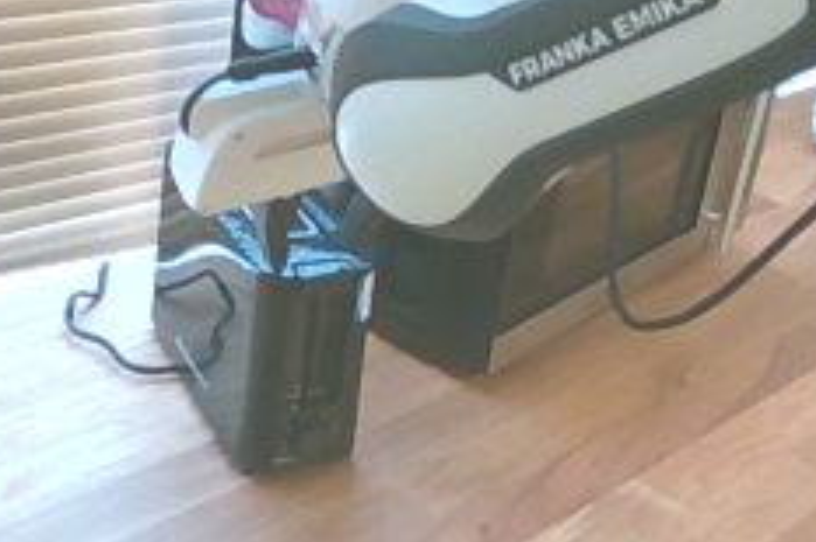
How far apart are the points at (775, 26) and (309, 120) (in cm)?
30.8
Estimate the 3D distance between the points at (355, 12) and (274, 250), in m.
0.198
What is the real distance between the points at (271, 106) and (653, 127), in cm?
25.2
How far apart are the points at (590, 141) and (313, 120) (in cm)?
23.4
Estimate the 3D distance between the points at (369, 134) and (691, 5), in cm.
14.5
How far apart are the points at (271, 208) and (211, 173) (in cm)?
7.2
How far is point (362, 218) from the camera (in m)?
0.838
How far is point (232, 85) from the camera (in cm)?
66.4
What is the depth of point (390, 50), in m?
0.529
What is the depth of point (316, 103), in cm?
69.0
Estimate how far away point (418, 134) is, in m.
0.526
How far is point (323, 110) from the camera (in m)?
0.694
